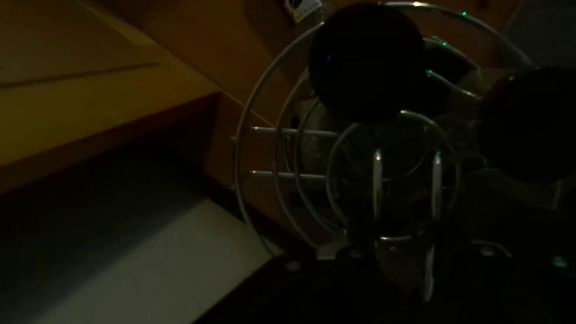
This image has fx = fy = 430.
What's the z-distance of the spot at pixel <70, 119> from the camera (inches)? 10
I need to know if the spot at pixel <122, 220> is closer than 20 in to the camera. yes
Depth of the spot at pixel <287, 84> from the viewer (inches)? 16
Now determine: the spot at pixel <227, 215> or the spot at pixel <86, 225>, which is farther from the camera? spot at pixel <227, 215>
How far is the spot at pixel <14, 2> from where the picture was taken (inches)? 13
Check: the spot at pixel <255, 58> nearer than 20 in to camera? yes
Estimate how far the spot at pixel <255, 58> lies from the spot at pixel <14, 2> in the physical scene. In inches, please. 7
How much distance lies between the spot at pixel <287, 84> and the spot at pixel <70, 119>, point to point (inches)? 8
